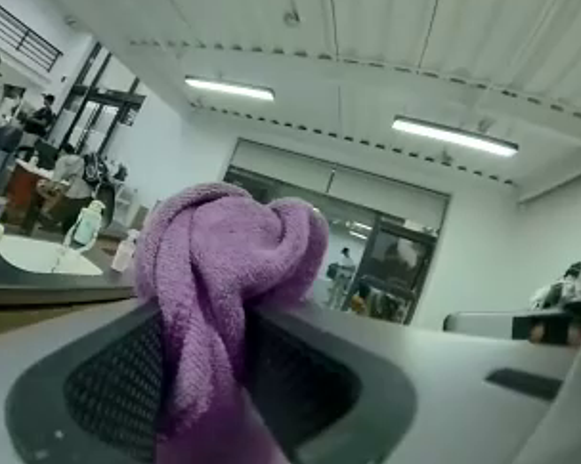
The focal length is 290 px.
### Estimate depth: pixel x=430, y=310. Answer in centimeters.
438.4

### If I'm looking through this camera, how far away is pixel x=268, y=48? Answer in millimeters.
2576

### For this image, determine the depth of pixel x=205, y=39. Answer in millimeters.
2591

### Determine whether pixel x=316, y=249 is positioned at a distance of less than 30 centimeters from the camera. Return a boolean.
True

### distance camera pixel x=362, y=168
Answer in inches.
176.4

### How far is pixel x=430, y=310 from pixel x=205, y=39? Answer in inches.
185.9

